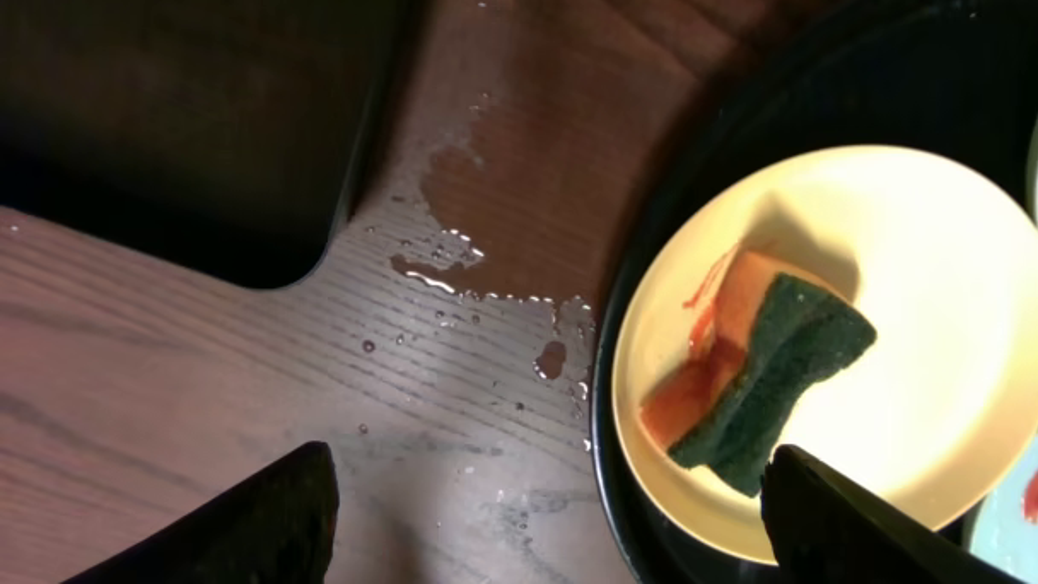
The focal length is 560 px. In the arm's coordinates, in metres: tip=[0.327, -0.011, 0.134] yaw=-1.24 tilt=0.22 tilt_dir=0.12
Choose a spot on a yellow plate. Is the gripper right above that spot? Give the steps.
Yellow plate: at (878, 216)
Going straight down, the gripper lands at: (533, 277)
Gap right in the picture ≈ 0.140 m
Gap up in the picture ≈ 0.029 m
Picture right, in the arm's axes = (cos(yaw), sin(yaw)) = (cos(-1.24), sin(-1.24)) = (0.325, -0.946)
Picture up, in the arm's axes = (-sin(yaw), cos(yaw)) = (0.946, 0.325)
Move = gap right × picture right + gap up × picture up = 0.140 × (0.325, -0.946) + 0.029 × (0.946, 0.325) = (0.073, -0.123) m
Target = tip + move = (0.327, -0.011) + (0.073, -0.123) = (0.400, -0.134) m
Distance to move = √(0.073² + (-0.123)²) = 0.143 m
Lined up (within 0.02 m)? 0.143 ≥ 0.02, so no
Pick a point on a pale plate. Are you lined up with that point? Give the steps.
Pale plate: at (1037, 550)
Going straight down, the gripper lands at: (533, 277)
Gap right in the picture ≈ 0.245 m
Gap up in the picture ≈ -0.133 m
Picture right, in the arm's axes = (cos(yaw), sin(yaw)) = (cos(-1.24), sin(-1.24)) = (0.325, -0.946)
Picture up, in the arm's axes = (-sin(yaw), cos(yaw)) = (0.946, 0.325)
Move = gap right × picture right + gap up × picture up = 0.245 × (0.325, -0.946) + (-0.133) × (0.946, 0.325) = (-0.046, -0.275) m
Target = tip + move = (0.327, -0.011) + (-0.046, -0.275) = (0.281, -0.286) m
Distance to move = √((-0.046)² + (-0.275)²) = 0.279 m
Lined up (within 0.02 m)? 0.279 ≥ 0.02, so no
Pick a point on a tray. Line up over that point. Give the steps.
Tray: at (919, 72)
Going straight down, the gripper lands at: (533, 277)
Gap right in the picture ≈ 0.148 m
Gap up in the picture ≈ 0.084 m
Picture right, in the arm's axes = (cos(yaw), sin(yaw)) = (cos(-1.24), sin(-1.24)) = (0.325, -0.946)
Picture up, in the arm's axes = (-sin(yaw), cos(yaw)) = (0.946, 0.325)
Move = gap right × picture right + gap up × picture up = 0.148 × (0.325, -0.946) + 0.084 × (0.946, 0.325) = (0.128, -0.113) m
Target = tip + move = (0.327, -0.011) + (0.128, -0.113) = (0.455, -0.124) m
Distance to move = √(0.128² + (-0.113)²) = 0.171 m
Lined up before the move (within 0.02 m)? 0.171 ≥ 0.02, so no
